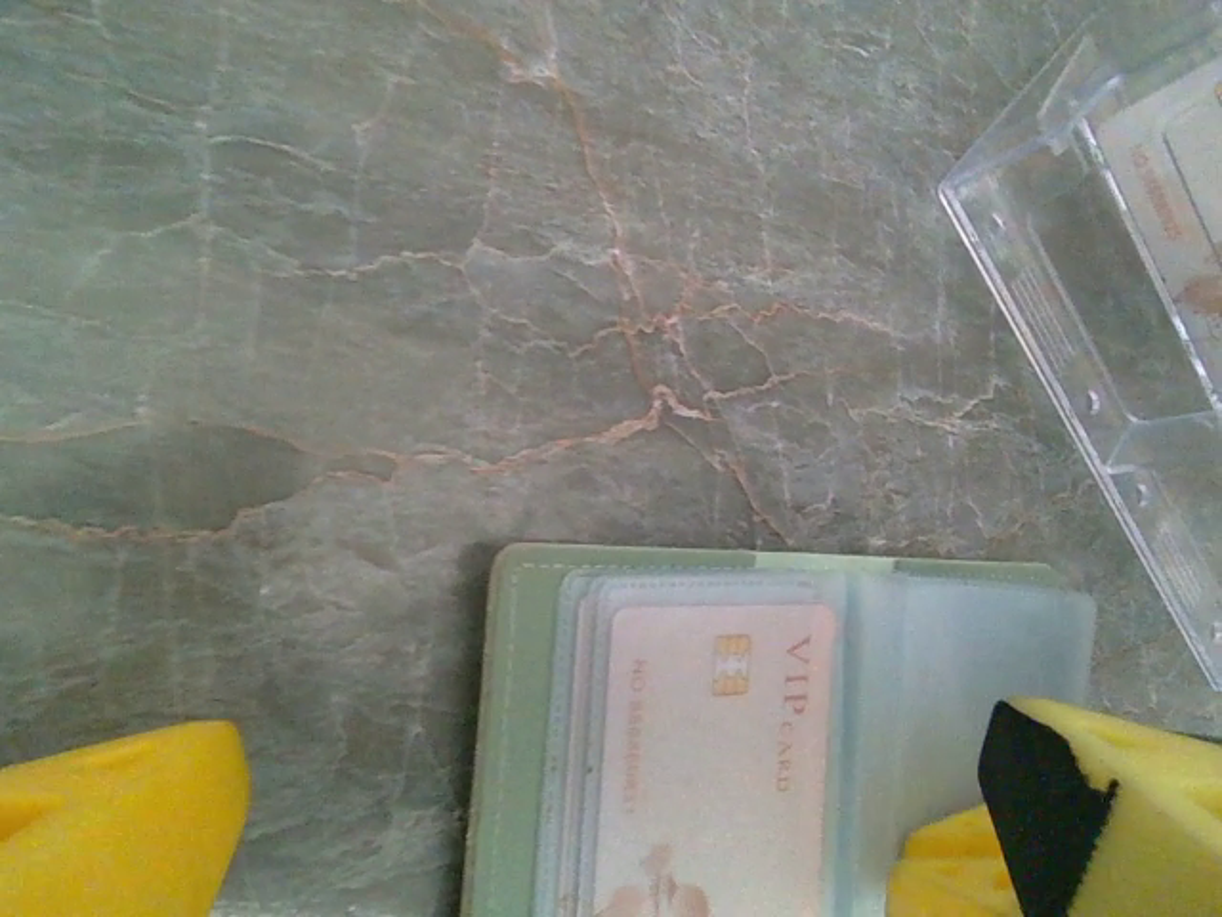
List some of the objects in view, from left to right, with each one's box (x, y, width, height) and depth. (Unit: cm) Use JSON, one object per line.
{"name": "pink VIP card", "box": [592, 604, 244, 313], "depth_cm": 14.1}
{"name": "clear plastic case", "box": [939, 0, 283, 690], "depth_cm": 19.5}
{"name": "pink VIP card", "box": [1098, 59, 124, 291], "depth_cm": 18.0}

